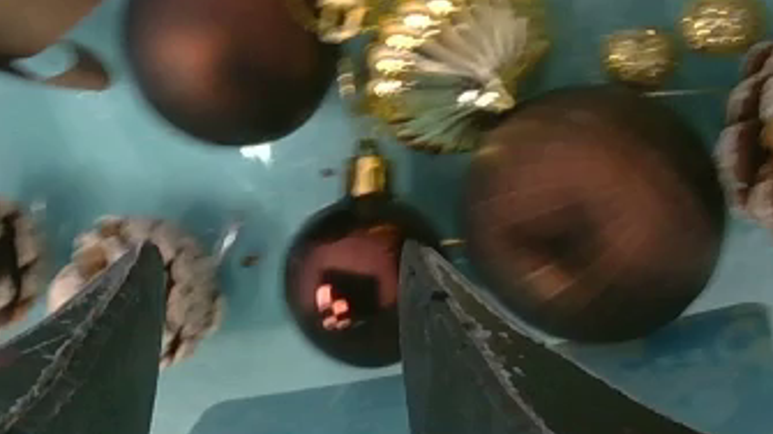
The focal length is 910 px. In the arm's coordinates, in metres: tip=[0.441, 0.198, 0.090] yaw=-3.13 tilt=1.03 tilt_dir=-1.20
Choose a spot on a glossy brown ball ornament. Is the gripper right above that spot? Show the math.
Glossy brown ball ornament: at (342, 262)
Spot straight below the gripper: (386, 253)
Gap right in the picture: about -0.009 m
Gap up in the picture: about -0.002 m
Picture right, in the arm's axes = (cos(yaw), sin(yaw)) = (cos(-3.13), sin(-3.13)) = (-1.000, -0.012)
Picture up, in the arm's axes = (-sin(yaw), cos(yaw)) = (0.012, -1.000)
Move = gap right * picture right + gap up * picture up = -0.009 * (-1.000, -0.012) + (-0.002) * (0.012, -1.000) = (0.009, 0.002) m
New position = tip + move = (0.441, 0.198) + (0.009, 0.002) = (0.450, 0.200) m
Distance to move = sqrt(0.009^2 + 0.002^2) = 0.009 m
Lined up (within 0.02 m)? 0.009 < 0.02, so yes
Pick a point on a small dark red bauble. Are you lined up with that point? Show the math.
Small dark red bauble: at (594, 204)
Spot straight below the gripper: (386, 253)
Gap right in the picture: about 0.044 m
Gap up in the picture: about 0.010 m
Picture right, in the arm's axes = (cos(yaw), sin(yaw)) = (cos(-3.13), sin(-3.13)) = (-1.000, -0.012)
Picture up, in the arm's axes = (-sin(yaw), cos(yaw)) = (0.012, -1.000)
Move = gap right * picture right + gap up * picture up = 0.044 * (-1.000, -0.012) + 0.010 * (0.012, -1.000) = (-0.044, -0.011) m
New position = tip + move = (0.441, 0.198) + (-0.044, -0.011) = (0.397, 0.187) m
Distance to move = sqrt((-0.044)^2 + (-0.011)^2) = 0.045 m
Lined up (within 0.02 m)? 0.045 >= 0.02, so no
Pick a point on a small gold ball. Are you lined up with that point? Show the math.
Small gold ball: at (723, 21)
Spot straight below the gripper: (386, 253)
Gap right in the picture: about 0.063 m
Gap up in the picture: about 0.046 m
Picture right, in the arm's axes = (cos(yaw), sin(yaw)) = (cos(-3.13), sin(-3.13)) = (-1.000, -0.012)
Picture up, in the arm's axes = (-sin(yaw), cos(yaw)) = (0.012, -1.000)
Move = gap right * picture right + gap up * picture up = 0.063 * (-1.000, -0.012) + 0.046 * (0.012, -1.000) = (-0.062, -0.047) m
New position = tip + move = (0.441, 0.198) + (-0.062, -0.047) = (0.379, 0.151) m
Distance to move = sqrt((-0.062)^2 + (-0.047)^2) = 0.078 m
Lined up (within 0.02 m)? 0.078 >= 0.02, so no
